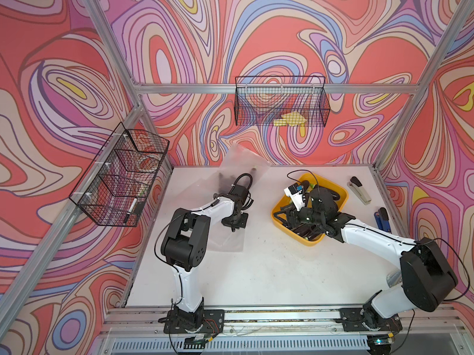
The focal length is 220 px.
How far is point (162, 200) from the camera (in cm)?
111.4
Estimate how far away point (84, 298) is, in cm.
67.3
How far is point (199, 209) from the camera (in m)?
0.578
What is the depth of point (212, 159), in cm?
122.2
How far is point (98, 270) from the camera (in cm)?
73.8
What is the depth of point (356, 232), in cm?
57.8
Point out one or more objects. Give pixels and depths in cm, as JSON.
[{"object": "grey black stapler", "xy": [354, 185], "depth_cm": 109.7}, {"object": "aluminium base rail", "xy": [118, 323], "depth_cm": 75.8}]
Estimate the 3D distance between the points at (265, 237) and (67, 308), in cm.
66.6
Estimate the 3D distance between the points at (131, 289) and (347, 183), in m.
1.083
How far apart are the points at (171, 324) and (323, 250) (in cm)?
62.1
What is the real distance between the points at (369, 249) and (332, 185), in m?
0.536
